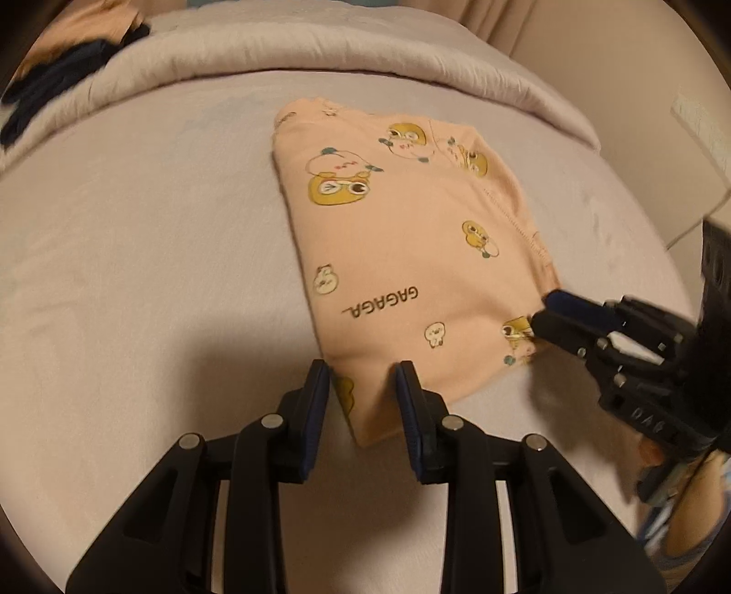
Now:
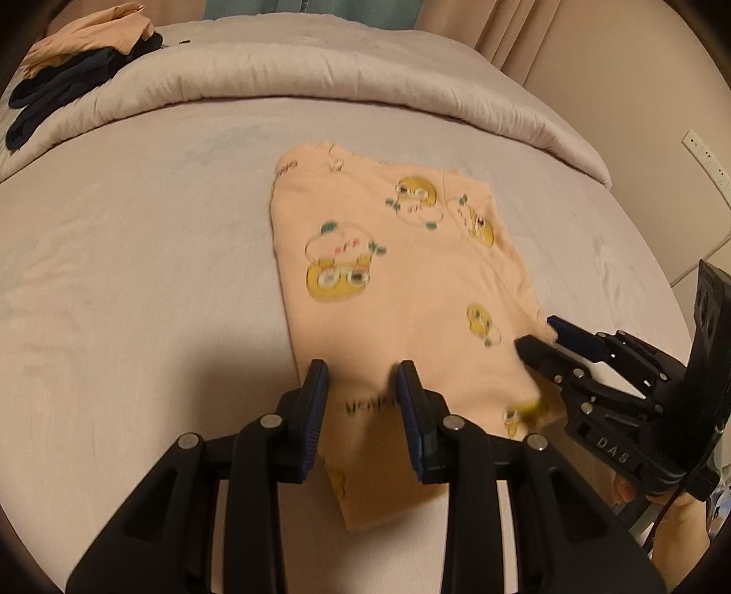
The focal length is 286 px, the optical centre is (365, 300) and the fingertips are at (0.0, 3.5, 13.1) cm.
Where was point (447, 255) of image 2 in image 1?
[440, 181]
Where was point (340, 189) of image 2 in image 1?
[335, 128]
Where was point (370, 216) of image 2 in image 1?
[365, 149]
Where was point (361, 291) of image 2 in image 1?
[362, 197]
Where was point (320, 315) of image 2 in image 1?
[324, 216]
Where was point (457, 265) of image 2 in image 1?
[449, 193]
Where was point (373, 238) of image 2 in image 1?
[370, 163]
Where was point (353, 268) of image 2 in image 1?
[353, 181]
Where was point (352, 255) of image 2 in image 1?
[351, 172]
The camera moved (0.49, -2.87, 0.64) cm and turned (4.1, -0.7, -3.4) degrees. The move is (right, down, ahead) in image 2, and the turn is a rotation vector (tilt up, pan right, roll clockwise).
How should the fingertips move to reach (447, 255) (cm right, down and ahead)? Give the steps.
Same point in image 1: (440, 181)
Lens distortion: too large to triangulate
Depth by eye ≈ 16.4 cm
Right of the camera ≈ 4.9 cm
Down from the camera ≈ -2.7 cm
From the fingertips = (right, down, depth) - fingertips = (4.9, -2.7, 16.4) - (0.0, 3.5, 13.1) = (4.9, -6.2, 3.3) cm
If I closed now, would that point be between the fingertips? no
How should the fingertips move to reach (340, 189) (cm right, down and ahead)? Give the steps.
Same point in image 1: (335, 128)
Lens distortion: too large to triangulate
Depth by eye ≈ 16.5 cm
Right of the camera ≈ -1.6 cm
Down from the camera ≈ -6.8 cm
From the fingertips = (right, down, depth) - fingertips = (-1.6, -6.8, 16.5) - (0.0, 3.5, 13.1) = (-1.6, -10.3, 3.4) cm
If I closed now, would that point be between the fingertips? no
